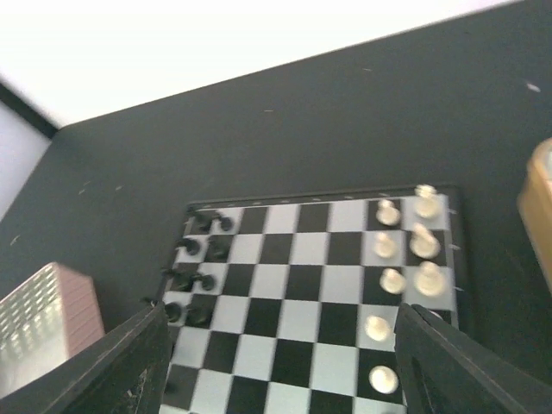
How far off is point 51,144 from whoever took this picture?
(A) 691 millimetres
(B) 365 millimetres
(A) 691 millimetres
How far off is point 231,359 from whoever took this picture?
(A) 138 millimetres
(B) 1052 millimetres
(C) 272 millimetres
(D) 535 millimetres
(C) 272 millimetres
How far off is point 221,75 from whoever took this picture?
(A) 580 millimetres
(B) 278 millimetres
(A) 580 millimetres
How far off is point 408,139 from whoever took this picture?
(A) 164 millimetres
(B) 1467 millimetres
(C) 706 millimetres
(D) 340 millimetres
(D) 340 millimetres
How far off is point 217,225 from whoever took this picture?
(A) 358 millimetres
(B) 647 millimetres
(A) 358 millimetres
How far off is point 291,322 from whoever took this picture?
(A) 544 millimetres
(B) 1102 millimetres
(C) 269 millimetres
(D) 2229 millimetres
(C) 269 millimetres
